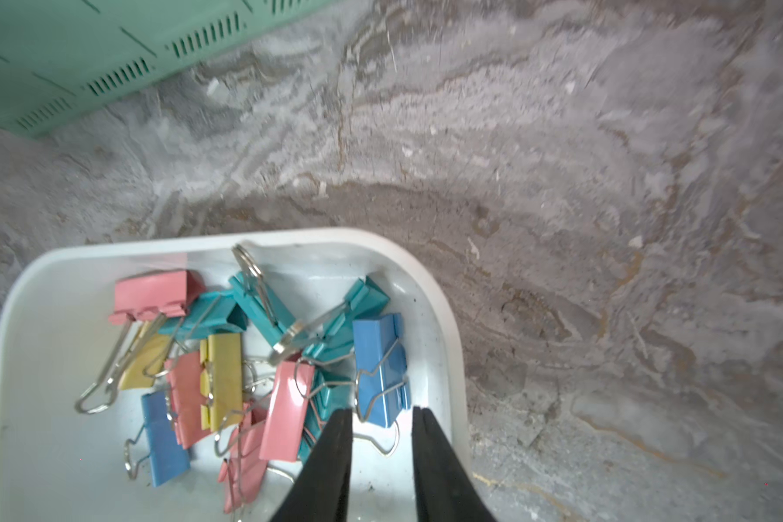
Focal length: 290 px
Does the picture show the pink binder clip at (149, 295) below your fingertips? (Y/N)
N.

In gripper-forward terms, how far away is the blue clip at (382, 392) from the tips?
It's 4.1 cm.

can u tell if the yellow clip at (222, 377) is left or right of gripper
Left, judging by the image.

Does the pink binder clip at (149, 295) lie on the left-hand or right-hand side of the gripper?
Pretty sure it's left.

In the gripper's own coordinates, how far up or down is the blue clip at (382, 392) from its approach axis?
The TCP, moving up or down in the gripper's own frame to center on the blue clip at (382, 392), needs to go 3.5 cm down.

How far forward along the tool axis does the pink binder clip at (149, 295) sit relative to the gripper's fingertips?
Roughly 9.3 cm ahead of the tips.

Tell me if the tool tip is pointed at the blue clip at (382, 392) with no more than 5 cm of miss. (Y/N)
Y

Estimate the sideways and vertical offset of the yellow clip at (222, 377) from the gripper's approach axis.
Go 10.0 cm to the left and 5.3 cm down.

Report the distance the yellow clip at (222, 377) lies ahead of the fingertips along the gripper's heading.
Close to 6.6 cm.

